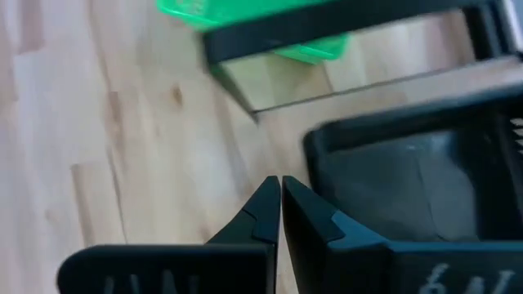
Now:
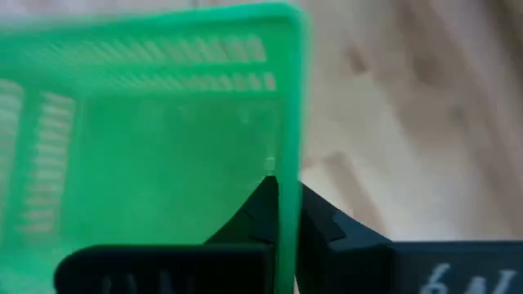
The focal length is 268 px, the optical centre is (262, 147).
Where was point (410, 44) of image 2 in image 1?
hidden
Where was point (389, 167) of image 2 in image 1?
out of view
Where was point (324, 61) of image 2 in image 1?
[185, 231]
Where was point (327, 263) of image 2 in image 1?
on the gripper
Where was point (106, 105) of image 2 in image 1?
out of view
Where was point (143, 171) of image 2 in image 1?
out of view
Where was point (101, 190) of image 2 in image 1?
out of view
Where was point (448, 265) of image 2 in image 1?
on the gripper
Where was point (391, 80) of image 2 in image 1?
hidden
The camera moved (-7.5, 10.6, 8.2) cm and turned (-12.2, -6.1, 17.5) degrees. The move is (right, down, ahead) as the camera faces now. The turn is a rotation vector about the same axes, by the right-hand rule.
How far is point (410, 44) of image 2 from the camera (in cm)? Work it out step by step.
Same point in image 1: hidden, so can't triangulate
Estimated depth ≈ 19.0 cm
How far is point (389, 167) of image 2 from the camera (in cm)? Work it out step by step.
Same point in image 1: out of view, so can't triangulate
Estimated depth ≈ 21.2 cm
